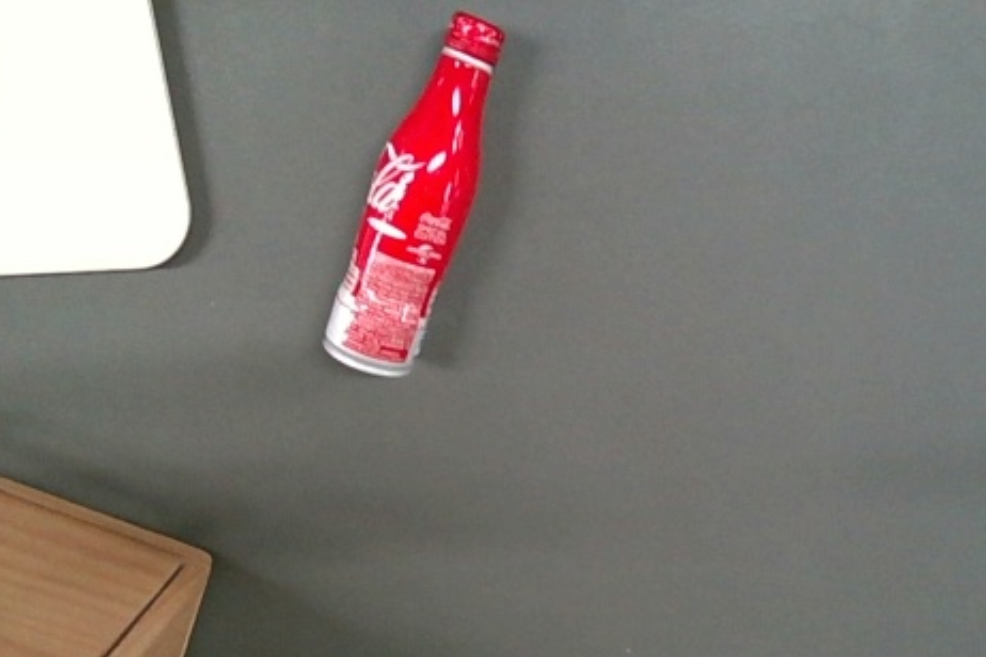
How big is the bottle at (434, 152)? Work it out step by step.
True size ~ 18.5 cm
Edges: (362, 371), (479, 18)
Size in pixels = sqrt((479 - 362)**2 + (371 - 18)**2) = 372 px
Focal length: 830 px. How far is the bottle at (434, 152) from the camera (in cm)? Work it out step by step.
Distance = focal length * true size / size in pixels = 830 * 18.5 / 372 = 41.3 cm
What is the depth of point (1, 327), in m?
0.486
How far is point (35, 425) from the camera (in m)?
0.509
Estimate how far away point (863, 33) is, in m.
0.427
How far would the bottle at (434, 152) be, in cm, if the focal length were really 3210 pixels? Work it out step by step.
Distance = focal length * true size / size in pixels = 3210 * 18.5 / 372 = 159.6 cm
